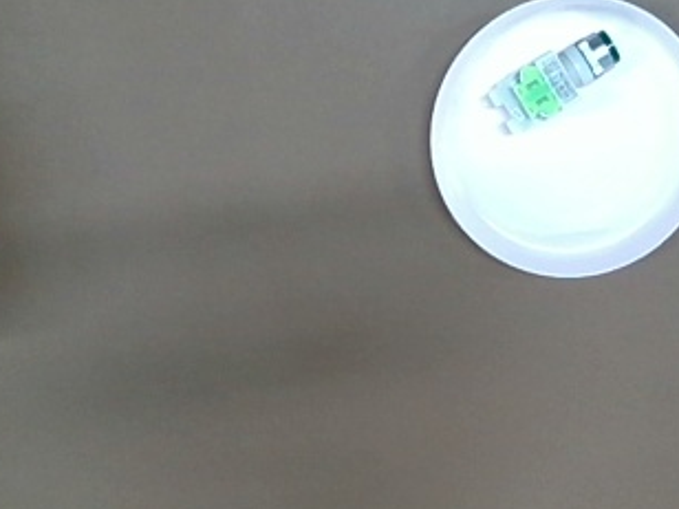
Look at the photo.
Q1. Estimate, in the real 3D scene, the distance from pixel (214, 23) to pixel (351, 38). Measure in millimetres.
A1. 91 millimetres

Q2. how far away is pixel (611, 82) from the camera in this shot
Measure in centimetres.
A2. 54.5 centimetres

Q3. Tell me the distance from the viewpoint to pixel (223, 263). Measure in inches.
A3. 24.1 inches

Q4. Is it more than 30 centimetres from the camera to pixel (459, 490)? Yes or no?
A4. Yes

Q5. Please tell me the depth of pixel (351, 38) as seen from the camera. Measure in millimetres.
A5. 566 millimetres

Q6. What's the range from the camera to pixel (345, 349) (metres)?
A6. 0.614 metres

